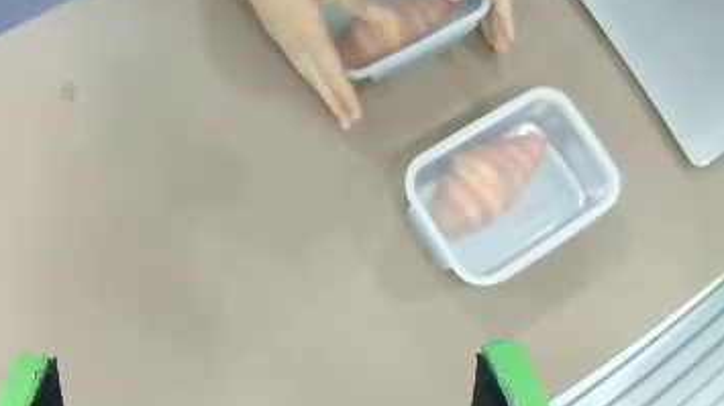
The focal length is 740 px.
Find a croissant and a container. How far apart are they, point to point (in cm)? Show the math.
Croissant: pixel (488, 176), depth ~ 66.4 cm
Container: pixel (576, 186), depth ~ 69.6 cm
Difference in the image plane ~ 10.5 cm
Depth difference = 69.6 - 66.4 = 3.2 cm
Total distance = sqrt(difference in the image plane**2 + depth difference**2) = sqrt(10.5**2 + 3.2**2) = 11.0 cm
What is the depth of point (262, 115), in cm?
73.1
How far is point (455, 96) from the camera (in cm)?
73.7
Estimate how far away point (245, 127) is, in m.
0.73
